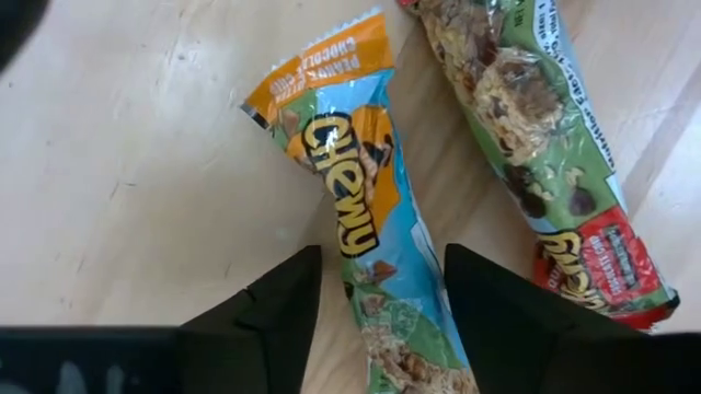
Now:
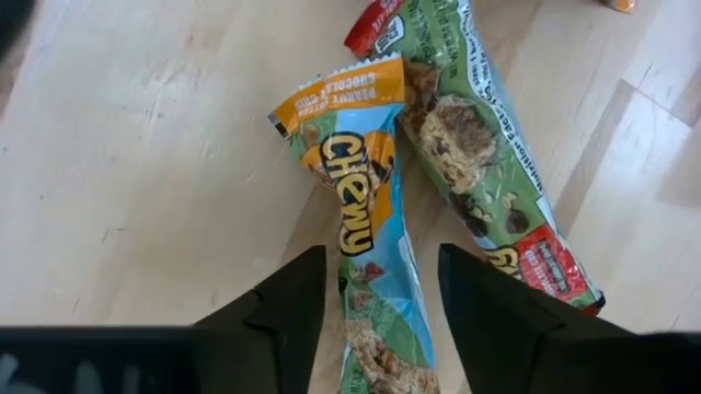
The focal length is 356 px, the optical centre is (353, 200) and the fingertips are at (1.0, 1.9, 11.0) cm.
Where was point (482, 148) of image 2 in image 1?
[546, 113]
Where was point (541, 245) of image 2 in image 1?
[610, 231]
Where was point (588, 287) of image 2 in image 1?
[661, 283]
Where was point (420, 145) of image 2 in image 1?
[473, 106]
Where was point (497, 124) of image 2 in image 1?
[566, 85]
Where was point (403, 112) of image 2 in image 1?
[454, 68]
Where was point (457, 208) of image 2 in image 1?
[511, 183]
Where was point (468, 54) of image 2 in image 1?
[536, 0]
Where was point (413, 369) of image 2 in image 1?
[445, 372]
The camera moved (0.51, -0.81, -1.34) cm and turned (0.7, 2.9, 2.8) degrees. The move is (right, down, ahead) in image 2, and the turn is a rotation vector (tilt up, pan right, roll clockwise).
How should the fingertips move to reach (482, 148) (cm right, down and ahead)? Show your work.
In image 1: (546, 113)
Lens distortion: small
With the camera's turn undone = (546, 113) rotated by (-0.7, -2.9, -2.8) degrees = (519, 111)
Disparity in x = 519 − 482 = 37 px
Pixels from centre = 519 − 353 = 166 px
Depth = (focal length × move right − pixels from centre × move ahead) / disparity = (356 × 0.51 − 166 × (-1.34)) / 37 = (181.56 − (-222.44)) / 37 = 404 / 37 = 10.9 cm
Right of the camera = (x − centre x) × depth / focal length = (482 − 353) × 10.9 / 356 = 3.9 cm
Down from the camera = (y − centre y) × depth / focal length = (148 − 200) × 10.9 / 356 = -1.6 cm
Offset = (right, down, depth) − fingertips = (3.9, -1.6, 10.9) − (1.0, 1.9, 11.0) = (2.9, -3.5, -0.1) cm
Would the fingertips close on that exact spot? no
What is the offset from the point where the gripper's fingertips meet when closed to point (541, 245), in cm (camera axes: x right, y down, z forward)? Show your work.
In image 1: (610, 231)
Lens distortion: small
With the camera's turn undone = (610, 231) rotated by (-0.7, -2.9, -2.8) degrees = (585, 223)
Disparity in x = 585 − 541 = 44 px
Pixels from centre = 585 − 353 = 232 px
Depth = (focal length × move right − pixels from centre × move ahead) / disparity = (356 × 0.51 − 232 × (-1.34)) / 44 = (181.56 − (-310.88)) / 44 = 492.44 / 44 = 11.2 cm
Right of the camera = (x − centre x) × depth / focal length = (541 − 353) × 11.2 / 356 = 5.9 cm
Down from the camera = (y − centre y) × depth / focal length = (245 − 200) × 11.2 / 356 = 1.4 cm
Offset = (right, down, depth) − fingertips = (5.9, 1.4, 11.2) − (1.0, 1.9, 11.0) = (4.9, -0.5, 0.2) cm
Would the fingertips close on that exact spot? maybe
